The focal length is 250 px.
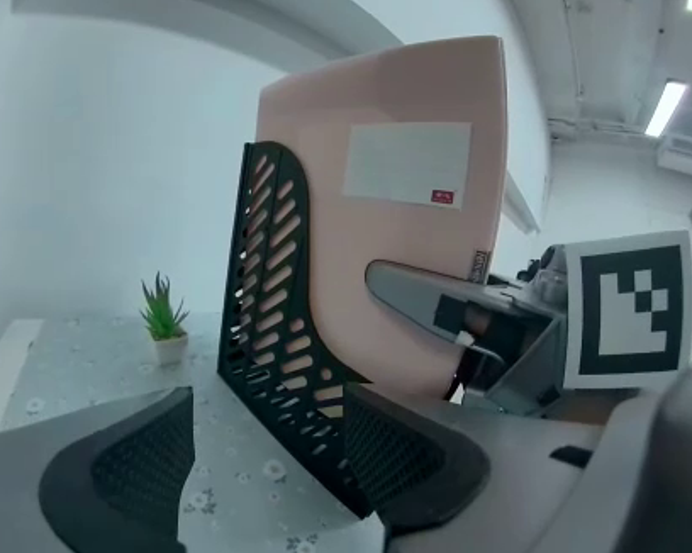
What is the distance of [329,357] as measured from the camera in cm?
21.9

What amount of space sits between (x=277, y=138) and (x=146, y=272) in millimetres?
381

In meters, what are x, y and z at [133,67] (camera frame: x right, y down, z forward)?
(-0.353, -0.386, 0.266)

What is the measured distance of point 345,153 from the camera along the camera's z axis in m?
0.19

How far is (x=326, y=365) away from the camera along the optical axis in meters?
0.22

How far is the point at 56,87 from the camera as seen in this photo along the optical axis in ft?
0.59

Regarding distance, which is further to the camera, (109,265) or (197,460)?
(109,265)

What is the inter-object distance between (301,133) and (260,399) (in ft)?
0.91

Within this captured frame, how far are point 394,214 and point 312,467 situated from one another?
0.24 meters

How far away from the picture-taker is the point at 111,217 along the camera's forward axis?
1.054ft

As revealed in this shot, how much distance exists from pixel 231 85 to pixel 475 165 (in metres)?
0.53

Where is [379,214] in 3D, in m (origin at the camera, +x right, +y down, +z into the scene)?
(0.026, -0.046, 0.194)

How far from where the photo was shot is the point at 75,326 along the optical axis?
0.27 m

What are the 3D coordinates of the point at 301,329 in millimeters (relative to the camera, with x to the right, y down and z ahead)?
(-40, 50, 233)

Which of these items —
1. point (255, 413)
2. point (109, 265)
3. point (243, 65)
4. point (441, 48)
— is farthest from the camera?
point (243, 65)

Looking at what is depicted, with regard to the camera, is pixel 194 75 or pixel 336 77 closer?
pixel 336 77

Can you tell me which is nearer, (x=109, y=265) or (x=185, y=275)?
(x=109, y=265)

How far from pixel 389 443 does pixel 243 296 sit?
0.25m

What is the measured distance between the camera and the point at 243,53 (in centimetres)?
40.9

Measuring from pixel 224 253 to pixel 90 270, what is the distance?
280 mm

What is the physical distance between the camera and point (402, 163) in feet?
0.59

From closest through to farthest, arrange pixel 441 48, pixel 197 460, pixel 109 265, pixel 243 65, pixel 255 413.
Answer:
pixel 441 48, pixel 197 460, pixel 255 413, pixel 109 265, pixel 243 65

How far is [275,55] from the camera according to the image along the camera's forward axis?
463 millimetres
